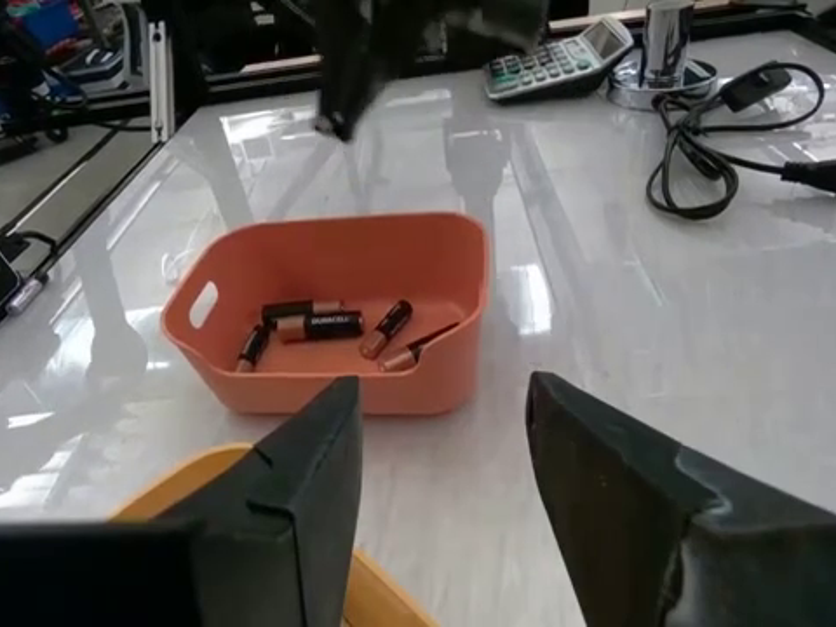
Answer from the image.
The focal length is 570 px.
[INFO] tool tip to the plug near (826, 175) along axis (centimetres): 26.8
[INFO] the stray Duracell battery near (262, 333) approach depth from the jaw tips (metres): 0.202
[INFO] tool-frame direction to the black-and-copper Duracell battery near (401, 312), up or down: down
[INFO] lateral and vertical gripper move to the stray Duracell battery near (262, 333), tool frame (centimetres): left by 8.7 and down by 6.8
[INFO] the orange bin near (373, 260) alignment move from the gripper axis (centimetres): left by 2.4 and down by 2.9
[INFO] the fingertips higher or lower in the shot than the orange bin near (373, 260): lower
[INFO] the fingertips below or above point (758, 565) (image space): above
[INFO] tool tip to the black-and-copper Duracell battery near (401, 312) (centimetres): 20.6
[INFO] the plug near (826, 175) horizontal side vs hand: right
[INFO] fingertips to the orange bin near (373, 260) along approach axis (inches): 8.5
